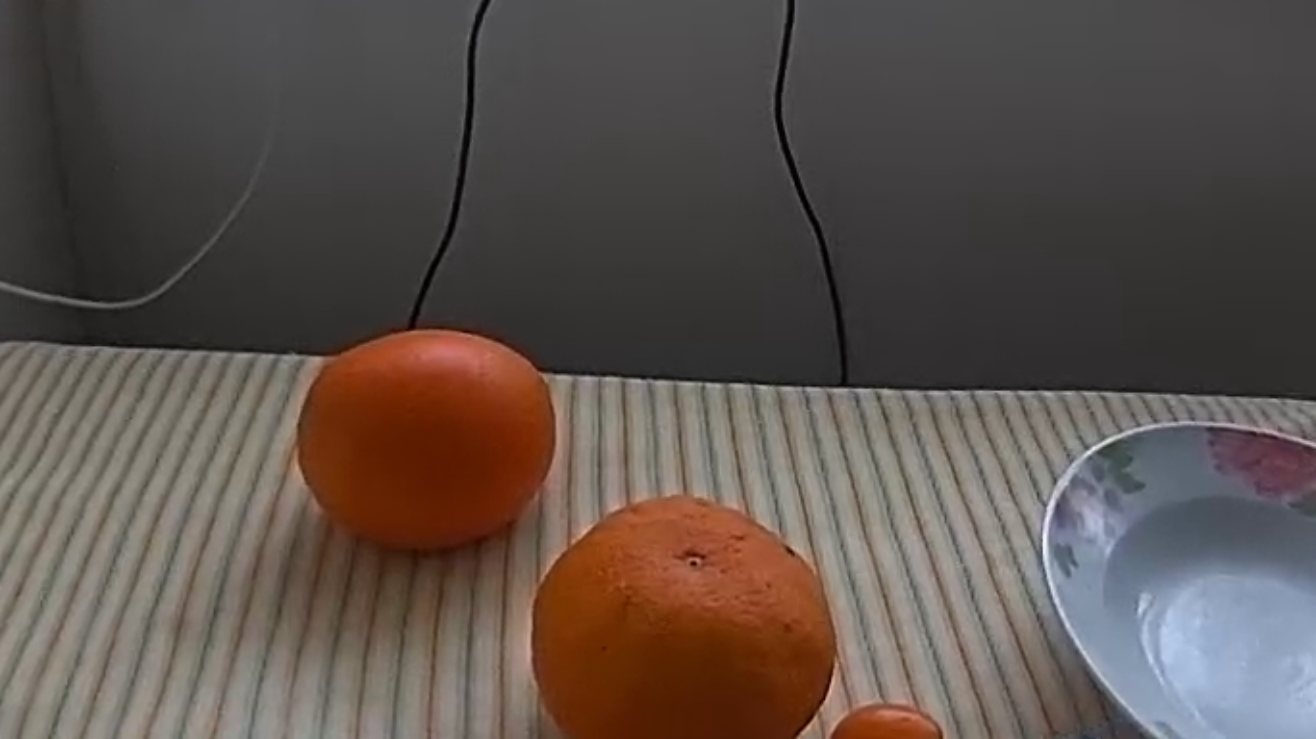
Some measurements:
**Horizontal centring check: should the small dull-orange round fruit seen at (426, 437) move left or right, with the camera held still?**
Right

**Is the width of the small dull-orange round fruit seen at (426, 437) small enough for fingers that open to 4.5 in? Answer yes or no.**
Yes

